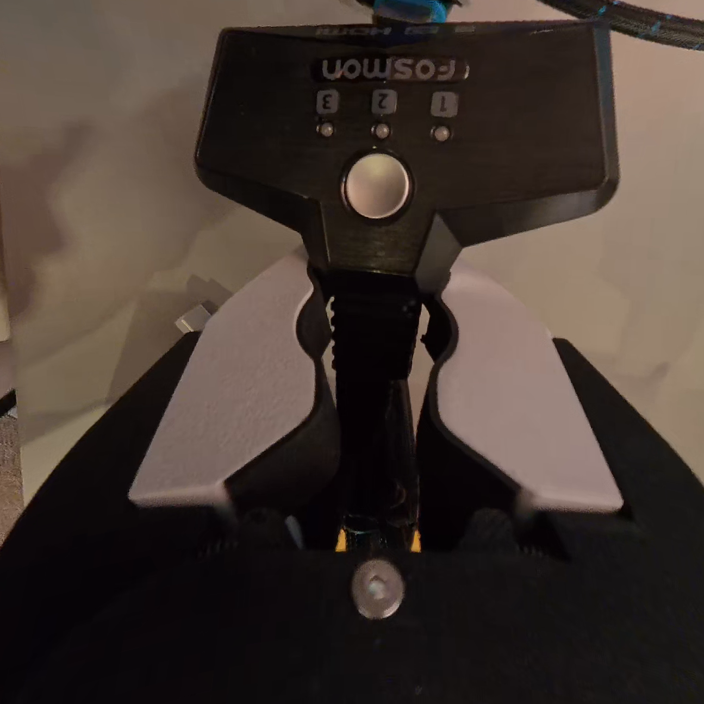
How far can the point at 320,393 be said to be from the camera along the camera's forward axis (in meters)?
0.08

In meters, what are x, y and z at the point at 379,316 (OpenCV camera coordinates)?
(0.007, -0.010, 0.106)

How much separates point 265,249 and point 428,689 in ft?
0.61

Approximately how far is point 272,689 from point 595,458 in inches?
2.08

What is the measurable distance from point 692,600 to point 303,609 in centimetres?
4.6

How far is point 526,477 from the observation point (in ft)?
0.22

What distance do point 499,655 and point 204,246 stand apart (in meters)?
0.20

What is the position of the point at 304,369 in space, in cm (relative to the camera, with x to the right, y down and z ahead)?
(-0.9, 0.2, 8.5)

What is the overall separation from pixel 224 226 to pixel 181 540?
6.55 inches

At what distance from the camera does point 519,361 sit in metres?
0.09

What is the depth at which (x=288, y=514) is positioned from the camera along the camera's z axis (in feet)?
0.26

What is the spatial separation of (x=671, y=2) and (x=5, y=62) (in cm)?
28.5

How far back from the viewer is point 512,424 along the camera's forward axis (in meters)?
0.07

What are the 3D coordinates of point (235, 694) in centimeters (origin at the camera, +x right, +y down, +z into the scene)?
(-1.1, 3.2, 4.8)

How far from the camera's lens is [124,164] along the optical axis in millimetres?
187

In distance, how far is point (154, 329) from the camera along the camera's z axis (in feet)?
0.73

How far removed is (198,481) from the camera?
6.9 centimetres

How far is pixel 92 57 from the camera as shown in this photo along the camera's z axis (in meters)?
0.17
